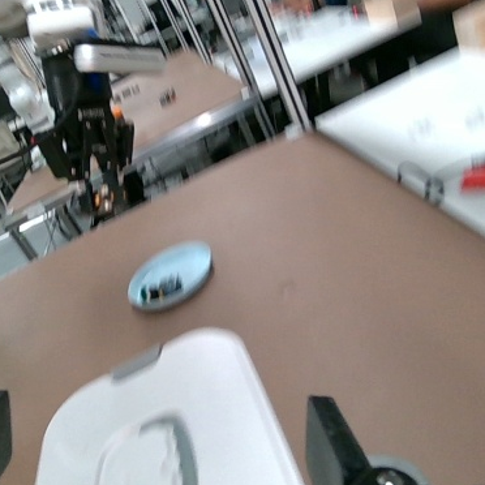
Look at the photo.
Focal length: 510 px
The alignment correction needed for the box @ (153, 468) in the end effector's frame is 2.3 cm to the left and 17.6 cm down.
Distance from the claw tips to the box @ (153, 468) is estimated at 29.8 cm.
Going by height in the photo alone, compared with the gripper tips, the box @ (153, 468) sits lower.
